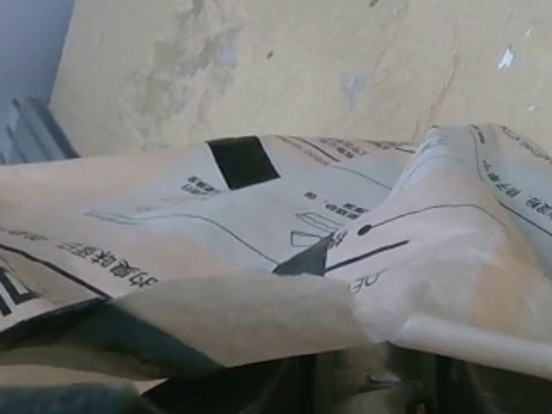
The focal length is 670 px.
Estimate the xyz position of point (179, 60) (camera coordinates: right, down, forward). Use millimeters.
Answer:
(-60, -94, 440)

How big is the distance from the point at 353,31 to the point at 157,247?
0.20 m

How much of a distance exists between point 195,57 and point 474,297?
1.155 ft

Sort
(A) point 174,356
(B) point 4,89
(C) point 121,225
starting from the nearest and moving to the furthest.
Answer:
1. (A) point 174,356
2. (C) point 121,225
3. (B) point 4,89

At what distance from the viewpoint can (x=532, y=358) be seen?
0.267 ft

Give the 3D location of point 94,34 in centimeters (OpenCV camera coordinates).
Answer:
(-13.9, -13.4, 54.5)

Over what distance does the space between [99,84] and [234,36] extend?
18.1 centimetres

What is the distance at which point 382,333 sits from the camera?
0.09 metres

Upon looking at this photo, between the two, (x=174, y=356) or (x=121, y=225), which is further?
(x=121, y=225)

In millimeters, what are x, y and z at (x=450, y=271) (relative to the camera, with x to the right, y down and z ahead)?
(28, 10, 105)

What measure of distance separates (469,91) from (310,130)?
0.10 m

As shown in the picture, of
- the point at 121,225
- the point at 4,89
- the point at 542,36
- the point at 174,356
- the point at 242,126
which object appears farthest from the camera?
the point at 4,89

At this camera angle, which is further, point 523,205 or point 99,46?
point 99,46

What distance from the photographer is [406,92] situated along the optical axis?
0.28m

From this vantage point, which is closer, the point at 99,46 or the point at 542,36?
the point at 542,36

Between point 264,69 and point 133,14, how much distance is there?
16.8 centimetres

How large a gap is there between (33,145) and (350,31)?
0.39 m

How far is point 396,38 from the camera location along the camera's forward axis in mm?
291

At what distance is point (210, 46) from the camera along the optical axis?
411 millimetres

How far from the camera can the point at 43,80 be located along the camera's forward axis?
0.64 m

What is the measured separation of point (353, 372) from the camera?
0.10 metres

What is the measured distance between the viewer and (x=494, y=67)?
24.9 centimetres

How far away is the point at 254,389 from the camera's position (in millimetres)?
79
